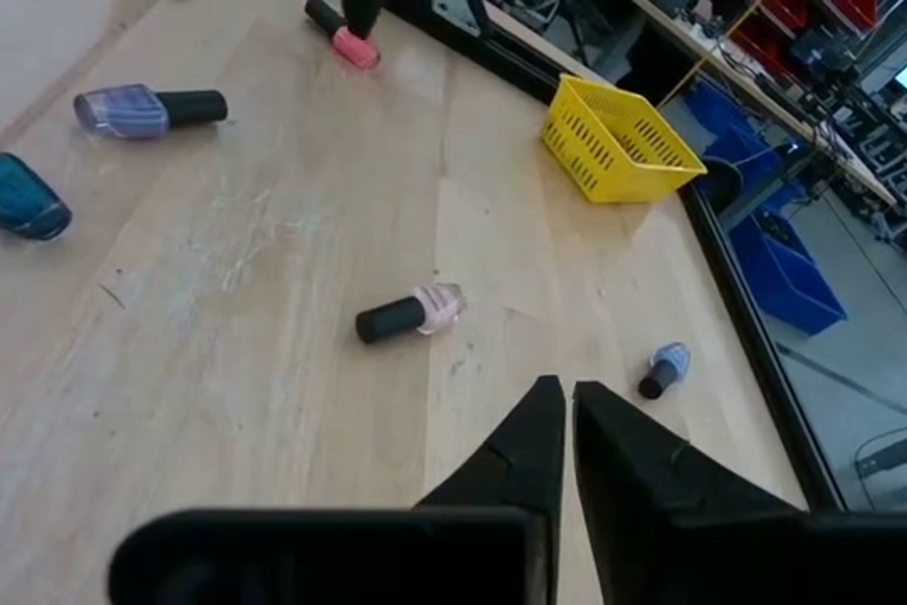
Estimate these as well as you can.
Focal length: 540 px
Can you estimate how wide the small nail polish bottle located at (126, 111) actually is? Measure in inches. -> 0.9 in
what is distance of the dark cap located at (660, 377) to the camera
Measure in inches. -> 13.8 in
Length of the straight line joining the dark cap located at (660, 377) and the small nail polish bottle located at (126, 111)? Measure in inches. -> 12.6 in
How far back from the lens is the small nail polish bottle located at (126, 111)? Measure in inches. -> 9.3 in
